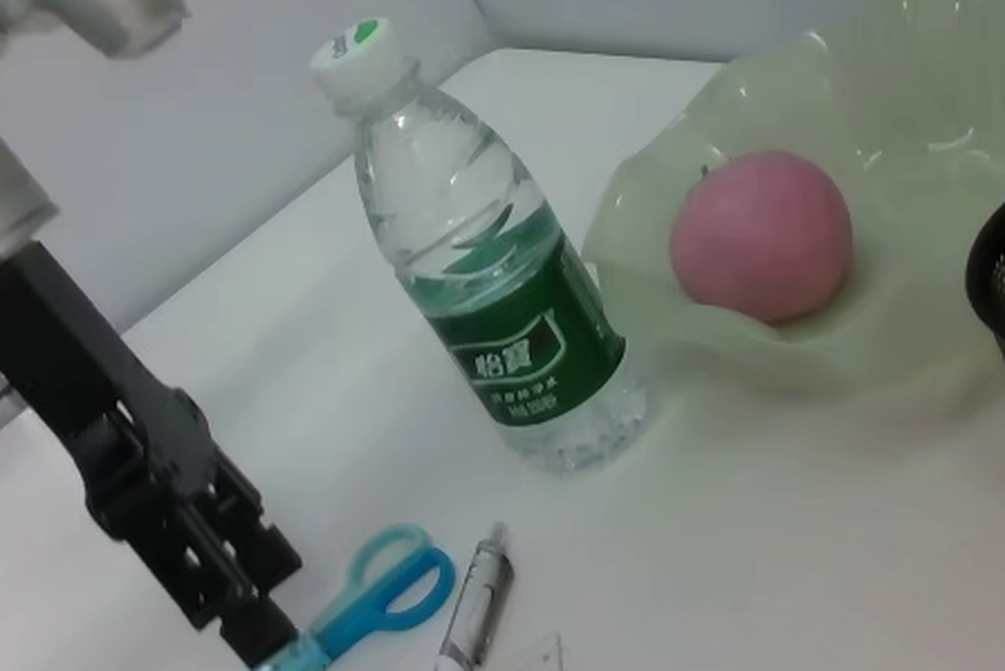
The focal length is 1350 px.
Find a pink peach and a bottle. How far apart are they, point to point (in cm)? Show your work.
Pink peach: pixel (768, 236), depth: about 48.1 cm
Bottle: pixel (483, 270), depth: about 46.3 cm
Difference across the image: about 10.2 cm
Depth difference = 48.1 - 46.3 = 1.8 cm
Total distance = sqrt(difference across the image^2 + depth difference^2) = sqrt(10.2^2 + 1.8^2) = 10.4 cm
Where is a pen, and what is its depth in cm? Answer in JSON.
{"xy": [469, 611], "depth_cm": 45.8}
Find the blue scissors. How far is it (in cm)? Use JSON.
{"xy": [321, 638], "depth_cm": 49.2}
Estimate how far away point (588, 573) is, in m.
0.459
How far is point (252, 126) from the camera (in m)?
0.897
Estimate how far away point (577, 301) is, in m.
0.481
